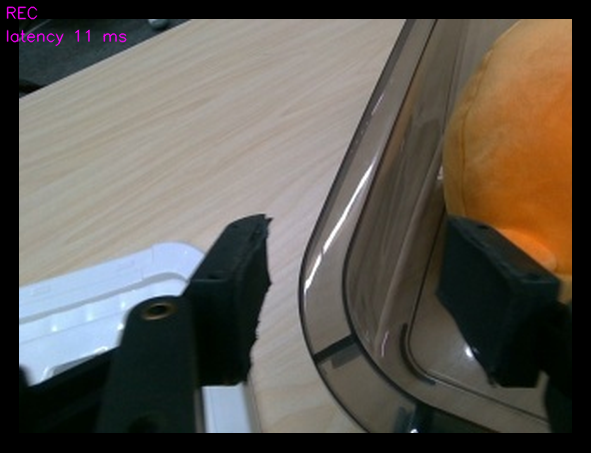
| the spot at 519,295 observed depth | 68 millimeters |
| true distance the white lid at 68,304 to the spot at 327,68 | 253 millimeters |
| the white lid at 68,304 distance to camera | 233 millimeters |
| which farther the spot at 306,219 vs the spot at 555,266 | The spot at 306,219 |
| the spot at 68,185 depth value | 292 millimeters |
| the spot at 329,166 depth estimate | 262 millimeters |
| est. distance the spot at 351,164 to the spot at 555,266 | 95 millimeters |
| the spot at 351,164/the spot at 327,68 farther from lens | The spot at 327,68 |
